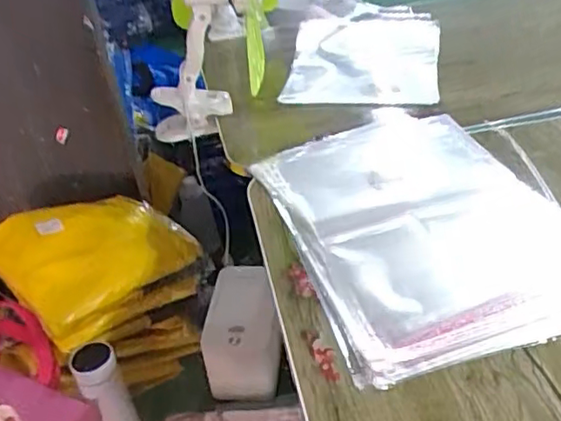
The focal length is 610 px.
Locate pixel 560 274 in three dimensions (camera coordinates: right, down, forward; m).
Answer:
(0.290, 0.066, 0.614)

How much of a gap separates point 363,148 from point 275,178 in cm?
14.8

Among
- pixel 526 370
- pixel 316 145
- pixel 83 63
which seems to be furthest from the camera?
pixel 83 63

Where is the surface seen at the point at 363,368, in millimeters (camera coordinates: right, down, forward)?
(76, 145, 555)

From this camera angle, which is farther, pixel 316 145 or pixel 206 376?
pixel 206 376

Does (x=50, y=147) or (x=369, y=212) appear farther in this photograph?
(x=50, y=147)

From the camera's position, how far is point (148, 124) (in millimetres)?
1230

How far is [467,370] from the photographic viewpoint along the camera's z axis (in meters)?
0.54

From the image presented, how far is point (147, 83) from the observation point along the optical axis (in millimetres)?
1371

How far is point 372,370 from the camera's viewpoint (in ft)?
1.80

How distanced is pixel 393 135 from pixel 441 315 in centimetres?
36.4

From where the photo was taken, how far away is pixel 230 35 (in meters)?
1.19

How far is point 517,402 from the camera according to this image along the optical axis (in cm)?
51.5

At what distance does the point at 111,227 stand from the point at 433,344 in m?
0.62

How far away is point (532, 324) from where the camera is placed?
1.887 feet

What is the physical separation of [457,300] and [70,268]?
600mm

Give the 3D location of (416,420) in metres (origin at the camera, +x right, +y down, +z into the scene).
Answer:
(0.114, 0.177, 0.506)

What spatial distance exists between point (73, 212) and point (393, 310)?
613 millimetres

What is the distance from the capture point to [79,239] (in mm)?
974

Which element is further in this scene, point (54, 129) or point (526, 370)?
point (54, 129)

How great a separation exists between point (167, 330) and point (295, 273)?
0.49 meters

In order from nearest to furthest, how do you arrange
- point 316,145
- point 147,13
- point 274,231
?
point 274,231 < point 316,145 < point 147,13

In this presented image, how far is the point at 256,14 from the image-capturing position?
80.5 centimetres
